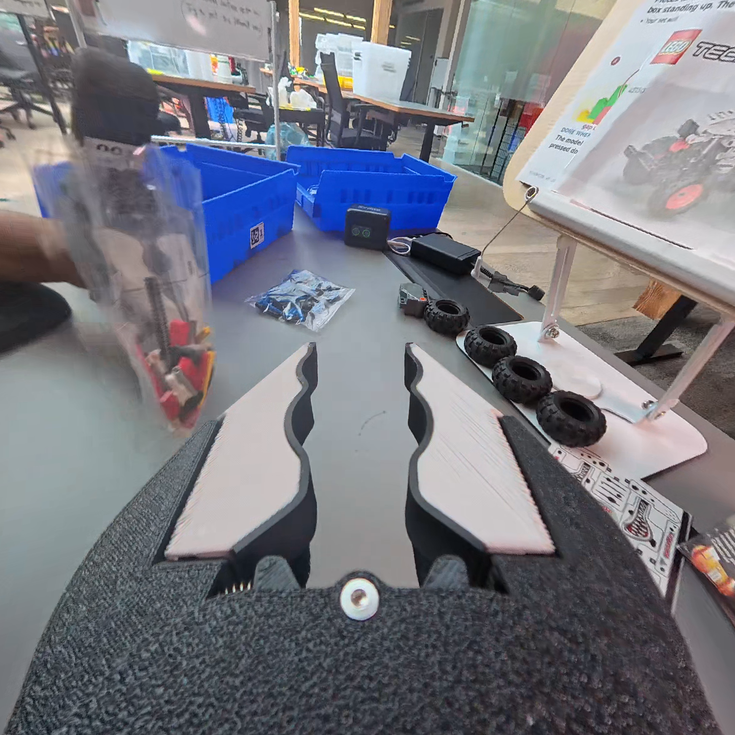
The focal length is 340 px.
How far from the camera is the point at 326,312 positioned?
1.400 ft

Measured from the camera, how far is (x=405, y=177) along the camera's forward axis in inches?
25.12

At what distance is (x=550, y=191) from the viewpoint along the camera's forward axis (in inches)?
11.96

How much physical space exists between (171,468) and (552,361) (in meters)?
0.405

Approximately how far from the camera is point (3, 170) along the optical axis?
2743 millimetres

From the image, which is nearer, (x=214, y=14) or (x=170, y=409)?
(x=170, y=409)

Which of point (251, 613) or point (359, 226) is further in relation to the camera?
point (359, 226)

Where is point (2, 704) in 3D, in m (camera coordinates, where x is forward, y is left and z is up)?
(0.140, 0.160, -0.148)

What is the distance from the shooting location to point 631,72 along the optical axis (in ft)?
0.923

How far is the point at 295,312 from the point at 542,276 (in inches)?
98.62

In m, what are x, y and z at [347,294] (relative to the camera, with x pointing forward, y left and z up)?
(0.461, 0.028, 0.096)

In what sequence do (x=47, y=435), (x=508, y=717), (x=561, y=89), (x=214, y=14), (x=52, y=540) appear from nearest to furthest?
(x=508, y=717), (x=52, y=540), (x=47, y=435), (x=561, y=89), (x=214, y=14)

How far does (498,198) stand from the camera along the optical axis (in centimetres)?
434.9

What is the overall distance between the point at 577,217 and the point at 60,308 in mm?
488

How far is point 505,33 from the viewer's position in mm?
4462

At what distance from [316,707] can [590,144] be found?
387 millimetres

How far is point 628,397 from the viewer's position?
365 millimetres

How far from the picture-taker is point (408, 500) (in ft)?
0.246

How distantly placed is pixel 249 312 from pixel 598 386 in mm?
397

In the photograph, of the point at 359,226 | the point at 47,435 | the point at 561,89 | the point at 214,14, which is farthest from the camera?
the point at 214,14

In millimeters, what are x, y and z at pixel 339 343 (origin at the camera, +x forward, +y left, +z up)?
(383, 32, 26)

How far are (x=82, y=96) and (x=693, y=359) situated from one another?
45.4 cm

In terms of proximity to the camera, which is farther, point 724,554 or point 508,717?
point 724,554
